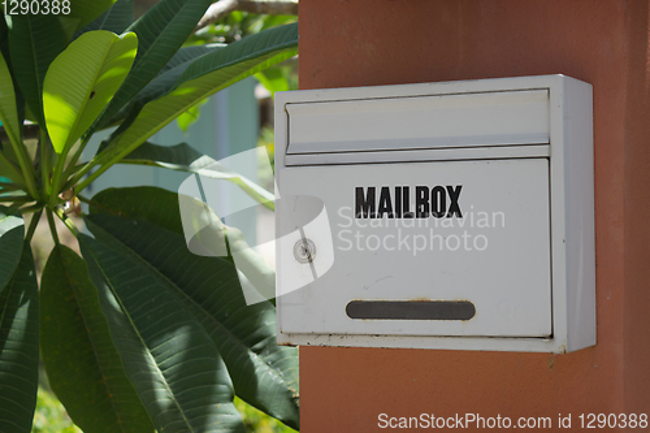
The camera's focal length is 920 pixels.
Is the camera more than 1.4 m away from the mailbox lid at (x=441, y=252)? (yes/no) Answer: No
